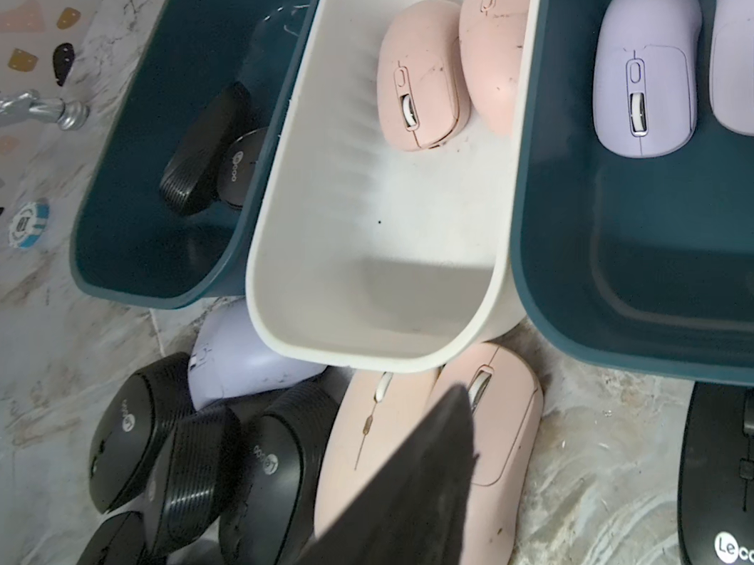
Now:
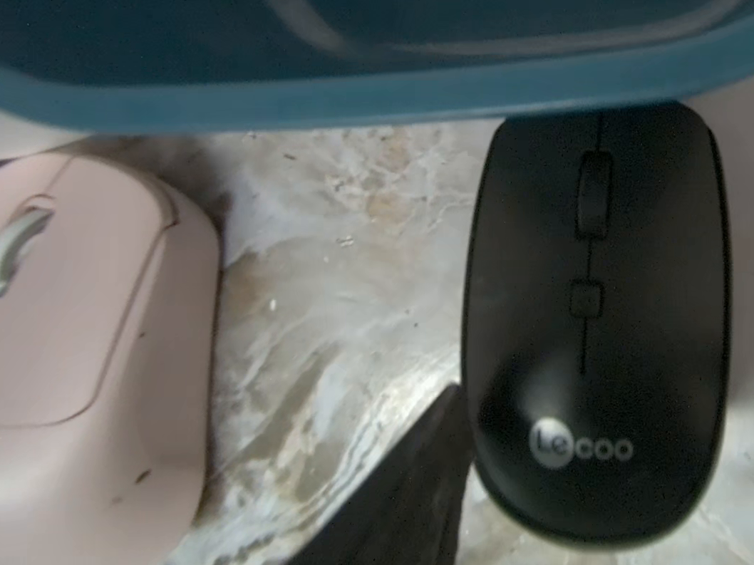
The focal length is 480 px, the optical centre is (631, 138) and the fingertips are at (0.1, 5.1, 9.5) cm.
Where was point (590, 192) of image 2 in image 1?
[749, 412]
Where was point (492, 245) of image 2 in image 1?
[697, 432]
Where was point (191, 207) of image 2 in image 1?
[538, 381]
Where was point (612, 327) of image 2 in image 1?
out of view
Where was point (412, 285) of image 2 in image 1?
[641, 447]
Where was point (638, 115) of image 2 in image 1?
out of view
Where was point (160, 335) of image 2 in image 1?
[522, 450]
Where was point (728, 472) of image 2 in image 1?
out of view
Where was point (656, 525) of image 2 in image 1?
out of view
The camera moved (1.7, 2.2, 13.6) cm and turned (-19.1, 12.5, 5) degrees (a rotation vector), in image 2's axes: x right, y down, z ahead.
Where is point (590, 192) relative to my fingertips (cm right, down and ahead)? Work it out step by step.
In image 1: (749, 412)
Lens distortion: small
Corrected for the turn = (749, 412) rotated by (19.1, -12.5, -5) degrees = (648, 218)
Parallax in x = 648 - 590 = 58 px
Pixels from centre = 648 - 631 = 17 px
Depth = (focal length × move right - pixels from centre × move ahead) / parallax = (480 × 1.7 - 17 × 13.6) / 58 = (816 - 231.2) / 58 = 584.8 / 58 = 10.1 cm
Right of the camera = (x - centre x) × depth / focal length = (590 - 631) × 10.1 / 480 = -0.9 cm
Down from the camera = (y - centre y) × depth / focal length = (192 - 138) × 10.1 / 480 = 1.1 cm
From the fingertips = (right, down, depth) - fingertips = (-0.9, 1.1, 10.1) - (0.1, 5.1, 9.5) = (-1.0, -4.0, 0.6) cm
Between the fingers? no
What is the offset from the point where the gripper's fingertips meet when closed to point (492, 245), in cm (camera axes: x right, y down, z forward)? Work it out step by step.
In image 1: (697, 432)
Lens distortion: small
Corrected for the turn = (697, 432) rotated by (19.1, -12.5, -5) degrees = (605, 240)
Parallax in x = 605 - 492 = 113 px
Pixels from centre = 605 - 631 = -26 px
Depth = (focal length × move right - pixels from centre × move ahead) / parallax = (480 × 1.7 - (-26) × 13.6) / 113 = (816 - (-353.6)) / 113 = 1169.6 / 113 = 10.4 cm
Right of the camera = (x - centre x) × depth / focal length = (492 - 631) × 10.4 / 480 = -3.0 cm
Down from the camera = (y - centre y) × depth / focal length = (245 - 138) × 10.4 / 480 = 2.3 cm
From the fingertips = (right, down, depth) - fingertips = (-3.0, 2.3, 10.4) - (0.1, 5.1, 9.5) = (-3.1, -2.8, 0.9) cm
Between the fingers? no
